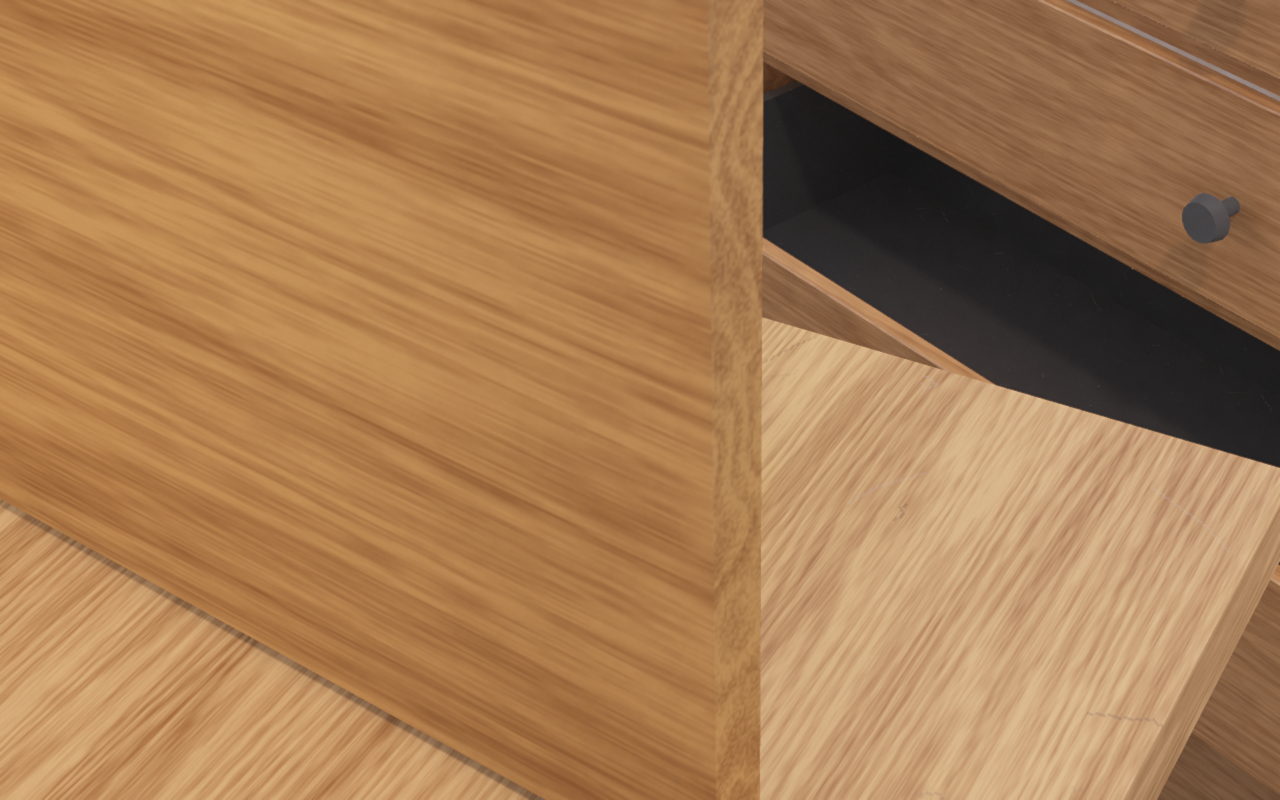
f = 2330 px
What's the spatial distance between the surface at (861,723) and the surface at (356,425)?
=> 0.124 m
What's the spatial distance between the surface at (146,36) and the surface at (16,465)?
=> 0.148 m
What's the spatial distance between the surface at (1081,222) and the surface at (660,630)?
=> 1.016 m
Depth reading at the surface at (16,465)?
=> 0.526 m
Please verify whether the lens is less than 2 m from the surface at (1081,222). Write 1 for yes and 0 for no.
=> 1
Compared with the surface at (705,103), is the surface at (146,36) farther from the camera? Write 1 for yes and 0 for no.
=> 1
